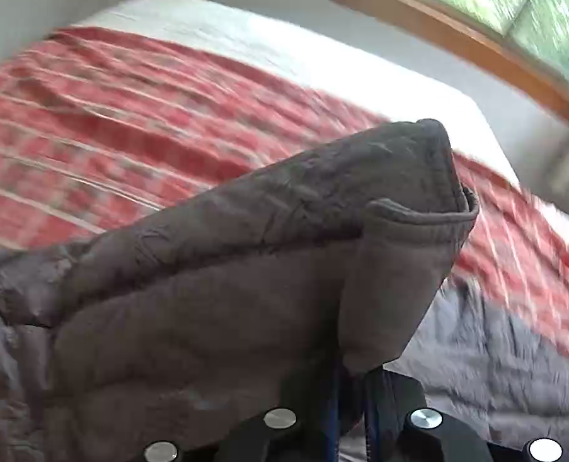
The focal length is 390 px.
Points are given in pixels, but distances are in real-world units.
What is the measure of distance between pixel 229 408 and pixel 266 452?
0.06m

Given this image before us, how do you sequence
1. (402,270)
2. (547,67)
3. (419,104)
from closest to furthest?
(402,270) < (419,104) < (547,67)

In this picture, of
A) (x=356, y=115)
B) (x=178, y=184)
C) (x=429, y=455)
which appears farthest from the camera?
(x=356, y=115)

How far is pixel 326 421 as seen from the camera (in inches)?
2.84

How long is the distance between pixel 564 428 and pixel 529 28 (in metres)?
1.84

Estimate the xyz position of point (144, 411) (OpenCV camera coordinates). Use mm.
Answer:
(-53, 64, 124)

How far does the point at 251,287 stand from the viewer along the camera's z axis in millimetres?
115

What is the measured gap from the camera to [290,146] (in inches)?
19.71

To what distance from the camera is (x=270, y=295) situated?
113mm

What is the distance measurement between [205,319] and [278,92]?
0.54 m

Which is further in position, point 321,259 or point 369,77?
point 369,77

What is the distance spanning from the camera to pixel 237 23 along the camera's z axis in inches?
32.95

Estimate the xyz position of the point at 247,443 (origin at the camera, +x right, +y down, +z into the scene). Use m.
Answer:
(-0.008, 0.040, 0.065)

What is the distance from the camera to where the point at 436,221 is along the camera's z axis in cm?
7.8

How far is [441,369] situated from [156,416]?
263 millimetres

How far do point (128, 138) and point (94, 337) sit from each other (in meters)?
0.34

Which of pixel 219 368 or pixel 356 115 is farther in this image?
pixel 356 115

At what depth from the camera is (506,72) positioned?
1.48 m

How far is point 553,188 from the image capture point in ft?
5.46

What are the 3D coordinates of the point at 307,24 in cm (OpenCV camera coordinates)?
(6.8, -89.5, 150.6)

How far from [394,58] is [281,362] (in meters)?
1.70

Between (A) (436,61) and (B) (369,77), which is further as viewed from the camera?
(A) (436,61)

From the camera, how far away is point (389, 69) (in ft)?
2.92
